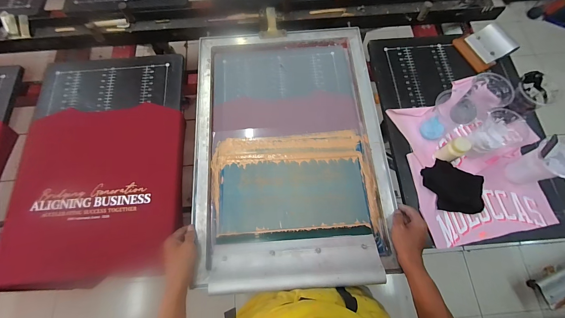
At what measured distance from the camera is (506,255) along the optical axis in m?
1.25

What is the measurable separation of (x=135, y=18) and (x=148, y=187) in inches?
21.30

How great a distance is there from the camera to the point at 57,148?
66.6cm

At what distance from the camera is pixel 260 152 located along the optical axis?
0.66 m

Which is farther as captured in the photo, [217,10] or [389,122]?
[217,10]

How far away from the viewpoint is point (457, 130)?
65.9 centimetres

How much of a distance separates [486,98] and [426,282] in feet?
1.61

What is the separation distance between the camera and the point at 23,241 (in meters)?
0.59

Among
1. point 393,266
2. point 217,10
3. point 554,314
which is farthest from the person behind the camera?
point 554,314

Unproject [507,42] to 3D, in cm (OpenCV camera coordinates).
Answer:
(60.3, -31.2, 68.6)

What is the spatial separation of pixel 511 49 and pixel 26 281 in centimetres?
132.2

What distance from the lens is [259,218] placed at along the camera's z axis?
60.3cm

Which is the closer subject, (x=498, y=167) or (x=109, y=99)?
(x=498, y=167)

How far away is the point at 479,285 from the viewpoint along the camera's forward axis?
1214 millimetres

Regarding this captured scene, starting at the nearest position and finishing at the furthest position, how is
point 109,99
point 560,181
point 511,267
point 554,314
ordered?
point 560,181, point 109,99, point 554,314, point 511,267

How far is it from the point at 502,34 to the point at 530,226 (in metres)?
0.50

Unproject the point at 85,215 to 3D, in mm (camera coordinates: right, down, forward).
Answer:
(-462, 132, 603)

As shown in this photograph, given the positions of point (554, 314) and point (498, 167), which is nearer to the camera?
point (498, 167)

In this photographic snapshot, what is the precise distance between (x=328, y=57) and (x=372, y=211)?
447mm

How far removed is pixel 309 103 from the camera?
0.69m

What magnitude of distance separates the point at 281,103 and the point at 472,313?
4.439 ft

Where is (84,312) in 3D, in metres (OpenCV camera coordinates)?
(-0.952, 0.738, 1.233)

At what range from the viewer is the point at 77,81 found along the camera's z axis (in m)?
0.73
